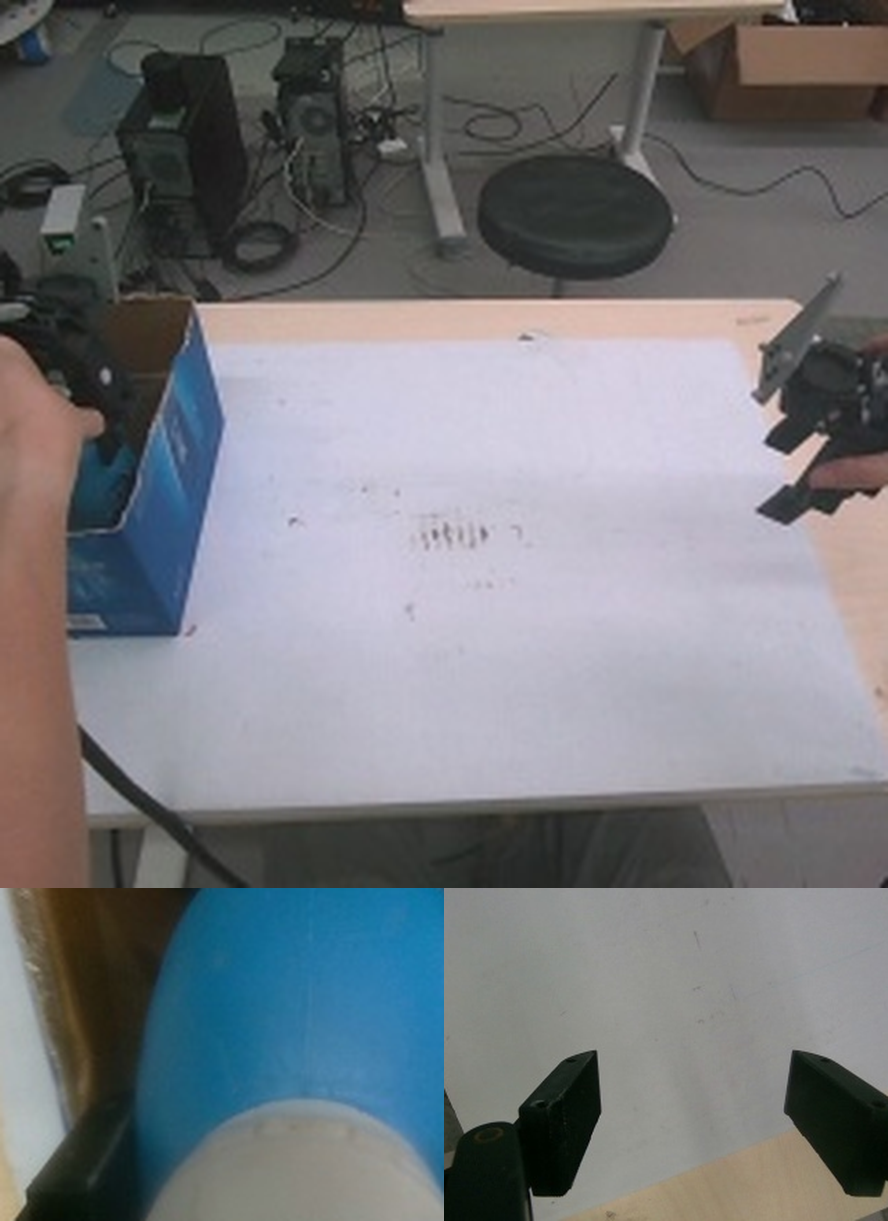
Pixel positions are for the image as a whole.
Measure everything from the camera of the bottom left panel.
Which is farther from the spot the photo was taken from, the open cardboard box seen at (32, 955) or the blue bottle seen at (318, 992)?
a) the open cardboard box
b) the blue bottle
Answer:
a
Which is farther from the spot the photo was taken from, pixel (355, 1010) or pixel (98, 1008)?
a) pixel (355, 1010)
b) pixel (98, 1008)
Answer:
b
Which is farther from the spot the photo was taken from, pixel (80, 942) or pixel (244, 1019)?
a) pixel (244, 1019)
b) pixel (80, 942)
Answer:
b
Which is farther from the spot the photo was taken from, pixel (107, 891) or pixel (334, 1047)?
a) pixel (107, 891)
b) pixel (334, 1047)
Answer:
a
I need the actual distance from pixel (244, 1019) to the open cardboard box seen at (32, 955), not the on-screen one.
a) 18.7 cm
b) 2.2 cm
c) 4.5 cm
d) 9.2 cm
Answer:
c
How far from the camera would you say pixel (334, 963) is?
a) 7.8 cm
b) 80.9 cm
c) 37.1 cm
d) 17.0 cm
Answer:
a
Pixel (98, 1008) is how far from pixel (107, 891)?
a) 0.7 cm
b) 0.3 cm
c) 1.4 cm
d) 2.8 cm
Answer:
d
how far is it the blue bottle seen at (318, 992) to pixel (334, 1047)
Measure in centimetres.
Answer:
0.8 cm
